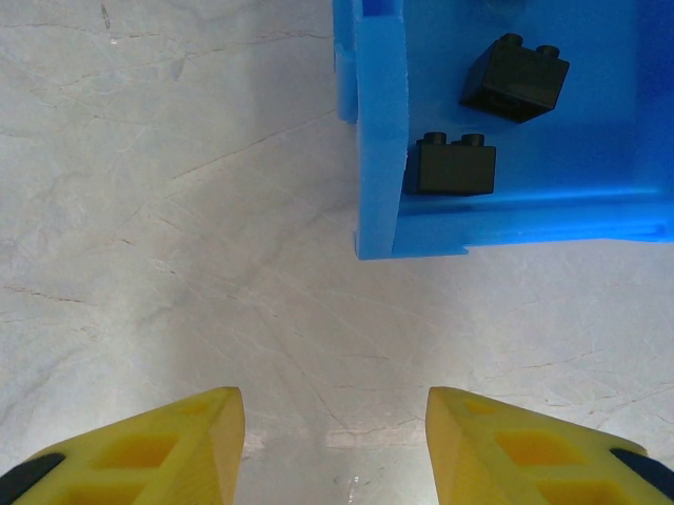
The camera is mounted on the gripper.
Q: After going 66 mm forward, am I still short of the blue bin at <586, 170>?
A) No
B) Yes
A: B) Yes
Q: Is the black lego cube at <516, 81> to your left, gripper-wise?
A) No
B) Yes
A: A) No
Q: How far to the left or right of where the gripper is pointing is the blue bin at <586, 170>?
A) left: 123 mm
B) right: 123 mm
A: B) right: 123 mm
Q: Please tell me the depth of the black lego cube at <516, 81> as seen from the camera.
A) 102 mm
B) 165 mm
C) 266 mm
A: B) 165 mm
